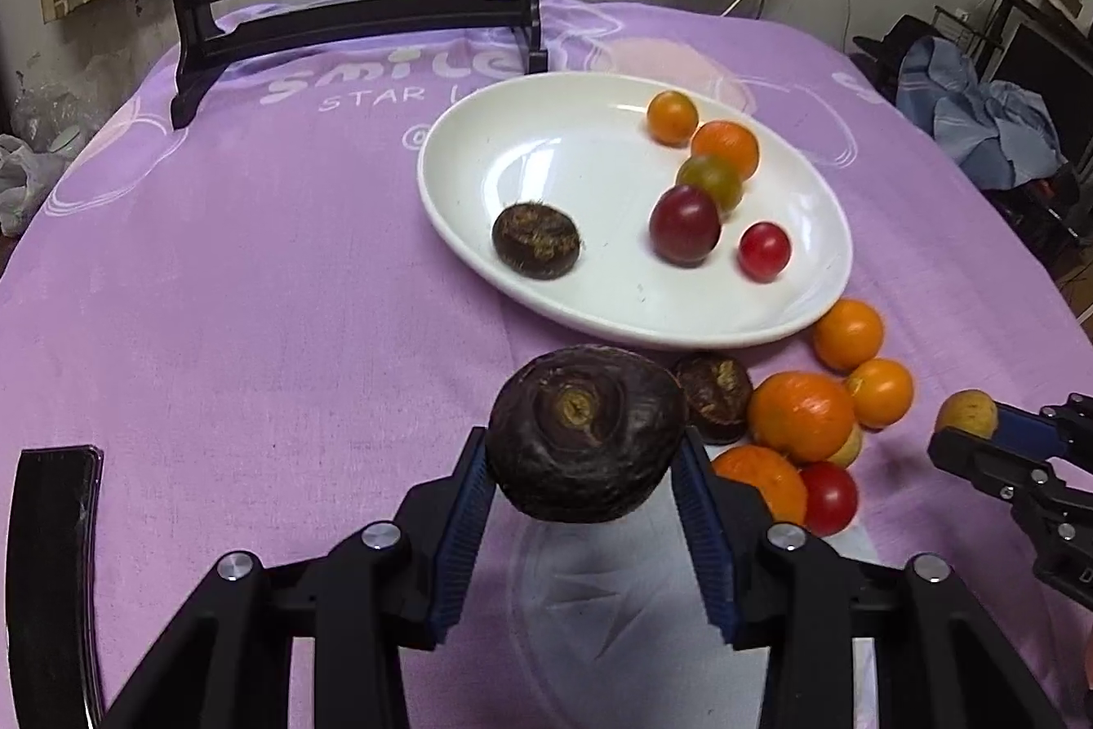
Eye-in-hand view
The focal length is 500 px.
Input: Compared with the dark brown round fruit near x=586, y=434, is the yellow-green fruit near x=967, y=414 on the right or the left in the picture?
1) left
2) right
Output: 2
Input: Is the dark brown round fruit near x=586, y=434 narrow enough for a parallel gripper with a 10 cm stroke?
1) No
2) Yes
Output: 2
